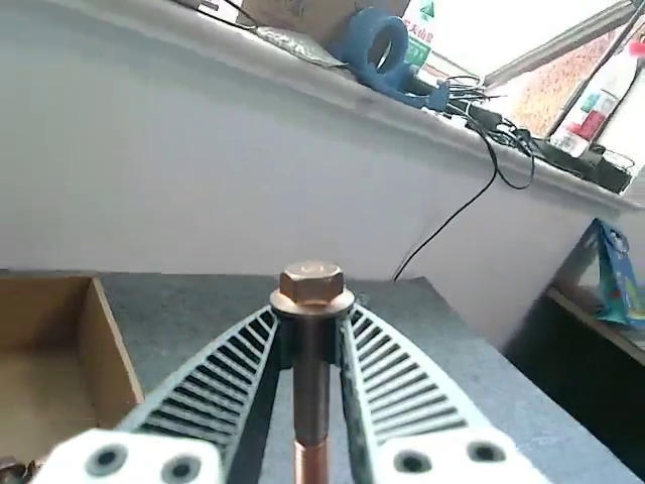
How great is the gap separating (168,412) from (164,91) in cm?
37.7

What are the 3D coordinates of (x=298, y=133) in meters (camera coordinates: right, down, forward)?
(-0.019, -0.116, 0.512)

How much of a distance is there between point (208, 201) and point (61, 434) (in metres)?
0.266

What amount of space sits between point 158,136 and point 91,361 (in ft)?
0.682

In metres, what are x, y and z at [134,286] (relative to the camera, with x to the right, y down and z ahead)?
(-0.176, 0.048, 0.446)

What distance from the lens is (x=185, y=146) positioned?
1.469 ft

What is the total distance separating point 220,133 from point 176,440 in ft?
1.365

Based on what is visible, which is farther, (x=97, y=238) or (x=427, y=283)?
(x=427, y=283)

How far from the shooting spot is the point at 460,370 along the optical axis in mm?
605

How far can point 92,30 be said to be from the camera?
1.153 feet

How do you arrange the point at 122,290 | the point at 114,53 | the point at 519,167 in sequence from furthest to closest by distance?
1. the point at 519,167
2. the point at 122,290
3. the point at 114,53

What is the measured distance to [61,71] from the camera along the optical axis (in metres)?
0.354

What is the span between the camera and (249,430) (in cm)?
8.5

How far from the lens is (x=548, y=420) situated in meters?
0.589

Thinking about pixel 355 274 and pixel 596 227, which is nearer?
pixel 355 274

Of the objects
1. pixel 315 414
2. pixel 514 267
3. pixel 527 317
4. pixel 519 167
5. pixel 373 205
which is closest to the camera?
pixel 315 414

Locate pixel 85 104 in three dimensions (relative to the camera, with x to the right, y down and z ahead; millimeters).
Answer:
(-189, -109, 376)

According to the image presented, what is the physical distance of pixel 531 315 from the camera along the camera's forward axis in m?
1.180

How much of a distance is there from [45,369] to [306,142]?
1.103 ft

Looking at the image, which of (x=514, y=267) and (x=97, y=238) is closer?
(x=97, y=238)

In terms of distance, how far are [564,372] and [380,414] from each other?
1.453m

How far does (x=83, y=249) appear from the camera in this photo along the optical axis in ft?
1.471

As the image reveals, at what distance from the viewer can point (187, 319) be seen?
44.0 centimetres
